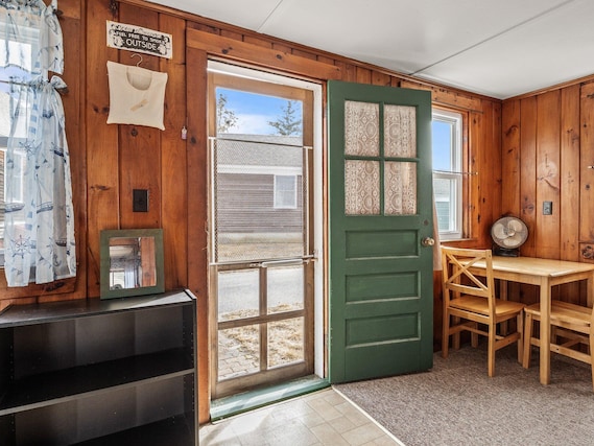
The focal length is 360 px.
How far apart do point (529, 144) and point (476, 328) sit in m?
1.77

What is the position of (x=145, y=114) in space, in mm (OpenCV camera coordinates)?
(-787, -566, 1884)

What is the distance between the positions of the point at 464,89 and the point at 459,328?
2.12 metres

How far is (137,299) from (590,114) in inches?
141

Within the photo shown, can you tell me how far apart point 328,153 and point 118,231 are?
136 centimetres

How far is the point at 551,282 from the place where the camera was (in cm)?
244

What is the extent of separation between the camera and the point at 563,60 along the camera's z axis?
8.35 ft

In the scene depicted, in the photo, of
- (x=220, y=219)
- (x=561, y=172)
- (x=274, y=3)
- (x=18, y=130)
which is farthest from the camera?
(x=561, y=172)

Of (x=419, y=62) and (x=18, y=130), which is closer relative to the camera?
(x=18, y=130)

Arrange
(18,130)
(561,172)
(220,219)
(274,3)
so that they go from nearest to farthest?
(18,130) < (274,3) < (220,219) < (561,172)

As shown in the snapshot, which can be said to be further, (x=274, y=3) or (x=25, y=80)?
(x=274, y=3)

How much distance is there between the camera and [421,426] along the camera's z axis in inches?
77.8

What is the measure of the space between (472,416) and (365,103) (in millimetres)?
2096

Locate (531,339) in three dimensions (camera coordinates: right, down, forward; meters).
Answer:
(1.76, 0.88, 2.62)

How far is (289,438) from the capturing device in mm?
1915

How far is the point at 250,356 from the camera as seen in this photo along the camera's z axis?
2431mm

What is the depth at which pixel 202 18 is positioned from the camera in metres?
2.02

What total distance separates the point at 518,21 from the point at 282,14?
138cm

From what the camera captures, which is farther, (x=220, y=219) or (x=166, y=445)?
(x=220, y=219)

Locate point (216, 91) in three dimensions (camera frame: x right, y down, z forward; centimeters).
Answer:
(-50, -82, 225)

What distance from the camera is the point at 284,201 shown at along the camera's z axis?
247 centimetres

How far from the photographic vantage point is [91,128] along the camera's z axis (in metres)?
1.79

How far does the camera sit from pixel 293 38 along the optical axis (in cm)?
226
